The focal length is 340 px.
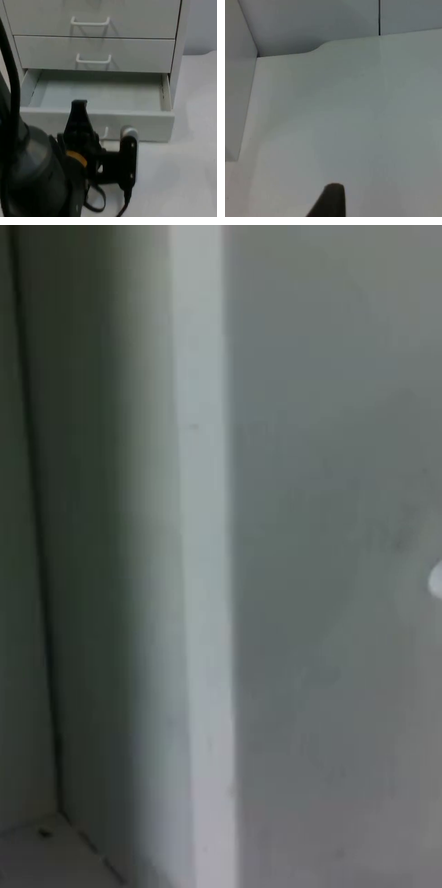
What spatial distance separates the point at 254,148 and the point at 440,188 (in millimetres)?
313

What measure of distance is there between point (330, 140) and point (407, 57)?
0.251 m

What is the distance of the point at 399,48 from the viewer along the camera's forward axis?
0.721 meters

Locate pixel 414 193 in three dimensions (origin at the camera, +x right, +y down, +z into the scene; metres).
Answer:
(0.123, 0.127, 0.510)

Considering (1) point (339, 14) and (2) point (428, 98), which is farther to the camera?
(1) point (339, 14)

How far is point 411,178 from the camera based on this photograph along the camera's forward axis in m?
0.526

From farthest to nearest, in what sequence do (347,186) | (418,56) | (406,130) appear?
1. (418,56)
2. (406,130)
3. (347,186)

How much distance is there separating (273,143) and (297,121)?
5.9cm

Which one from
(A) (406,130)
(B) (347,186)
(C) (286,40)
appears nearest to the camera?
(B) (347,186)

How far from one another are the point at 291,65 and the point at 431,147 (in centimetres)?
33.4

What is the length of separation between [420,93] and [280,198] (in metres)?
0.312

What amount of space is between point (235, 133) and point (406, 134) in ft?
0.938

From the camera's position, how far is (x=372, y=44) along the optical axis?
29.12 inches

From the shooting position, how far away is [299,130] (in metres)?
0.612

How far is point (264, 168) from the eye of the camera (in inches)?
22.47

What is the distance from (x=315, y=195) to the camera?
0.528m

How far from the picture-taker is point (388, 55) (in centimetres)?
71.2

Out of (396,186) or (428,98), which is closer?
(396,186)

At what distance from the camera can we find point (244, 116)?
0.638 m

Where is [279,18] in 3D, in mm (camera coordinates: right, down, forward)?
(-107, -180, 707)

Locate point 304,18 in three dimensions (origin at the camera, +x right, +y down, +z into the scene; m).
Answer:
(-0.058, -0.182, 0.711)

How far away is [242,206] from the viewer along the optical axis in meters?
0.532

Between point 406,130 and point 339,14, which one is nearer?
point 406,130
